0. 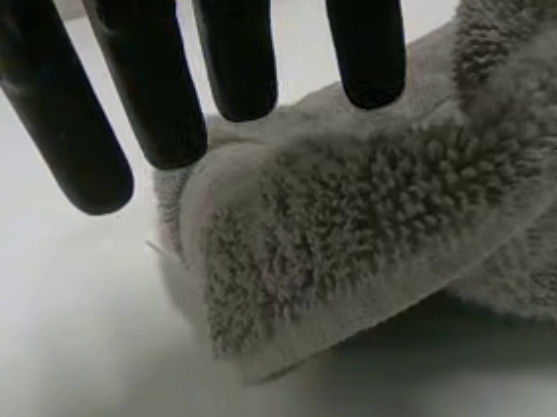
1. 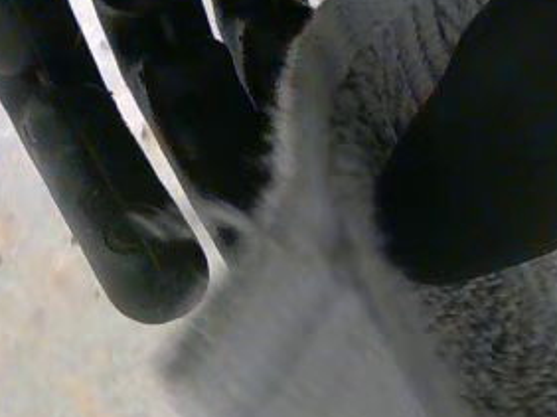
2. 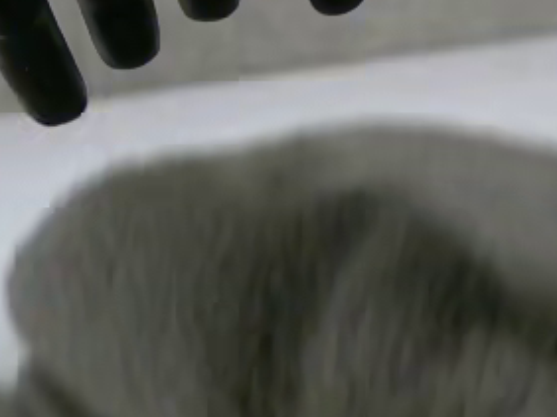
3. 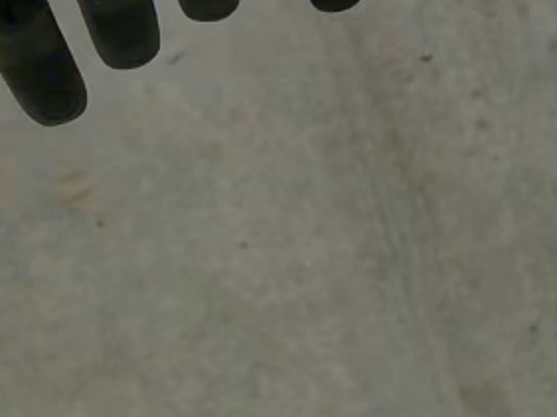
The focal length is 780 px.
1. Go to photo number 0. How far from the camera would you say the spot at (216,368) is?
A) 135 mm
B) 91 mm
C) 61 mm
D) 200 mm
D) 200 mm
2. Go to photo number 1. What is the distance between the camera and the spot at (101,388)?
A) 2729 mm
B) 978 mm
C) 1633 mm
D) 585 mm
D) 585 mm
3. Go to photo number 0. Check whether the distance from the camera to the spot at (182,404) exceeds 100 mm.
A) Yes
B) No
A) Yes
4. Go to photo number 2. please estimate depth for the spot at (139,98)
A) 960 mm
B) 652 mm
B) 652 mm
